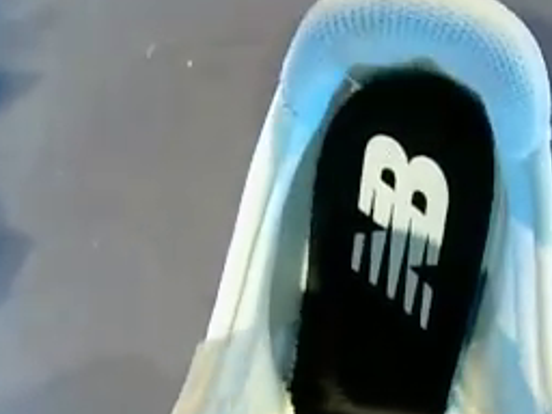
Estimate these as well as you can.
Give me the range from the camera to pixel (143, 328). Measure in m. 0.205 m.
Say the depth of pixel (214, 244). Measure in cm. 19.5 cm.
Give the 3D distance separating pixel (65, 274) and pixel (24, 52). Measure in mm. 126 mm.
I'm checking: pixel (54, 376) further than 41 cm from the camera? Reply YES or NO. NO.
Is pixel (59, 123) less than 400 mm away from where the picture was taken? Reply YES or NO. YES.
